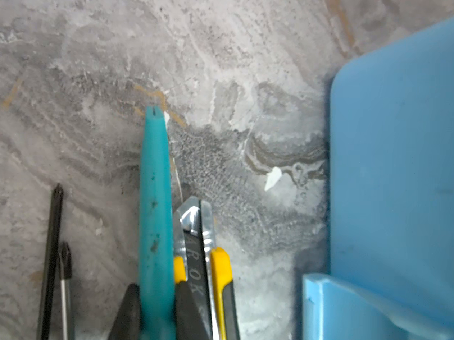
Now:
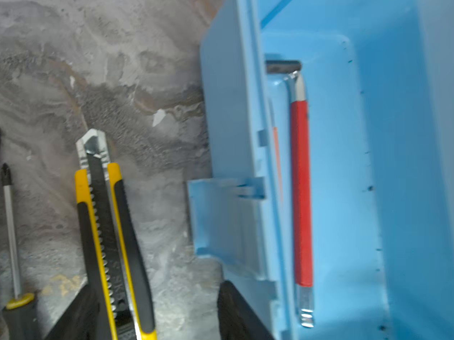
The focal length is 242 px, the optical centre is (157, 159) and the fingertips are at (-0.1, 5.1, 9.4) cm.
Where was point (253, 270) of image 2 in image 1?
out of view
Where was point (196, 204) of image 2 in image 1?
[319, 314]
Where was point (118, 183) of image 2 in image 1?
[228, 286]
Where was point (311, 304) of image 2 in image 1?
out of view
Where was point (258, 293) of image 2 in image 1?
out of view
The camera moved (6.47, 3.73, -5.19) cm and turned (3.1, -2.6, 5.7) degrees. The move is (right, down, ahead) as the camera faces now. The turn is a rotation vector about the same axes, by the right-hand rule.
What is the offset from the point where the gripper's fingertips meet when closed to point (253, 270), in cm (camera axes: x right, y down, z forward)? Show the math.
Match in image 1: out of view, so can't triangulate
Depth ≈ 10.9 cm
Right of the camera ≈ 4.4 cm
Down from the camera ≈ 4.7 cm
Offset = (right, down, depth) − fingertips = (4.4, 4.7, 10.9) − (-0.1, 5.1, 9.4) = (4.5, -0.4, 1.5) cm
Would closing now pinch that exact spot? maybe
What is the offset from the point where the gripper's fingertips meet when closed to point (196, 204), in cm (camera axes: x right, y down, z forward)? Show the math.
Match in image 1: (319, 314)
Lens distortion: small
Without the rotation = (319, 314) rotated by (-3.1, 2.6, -5.7) degrees = (358, 320)
Parallax in x = 358 − 196 = 162 px
Pixels from centre = 358 − 157 = 201 px
Depth = (focal length × move right − pixels from centre × move ahead) ÷ parallax = (242 × 6.47 − 201 × (-5.19)) ÷ 162 = (1565.74 − (-1043.19)) ÷ 162 = 2608.93 ÷ 162 = 16.1 cm
Right of the camera ≈ 2.6 cm
Down from the camera ≈ 2.8 cm
Offset = (right, down, depth) − fingertips = (2.6, 2.8, 16.1) − (-0.1, 5.1, 9.4) = (2.7, -2.3, 6.7) cm
Would closing now pinch that exact spot? no
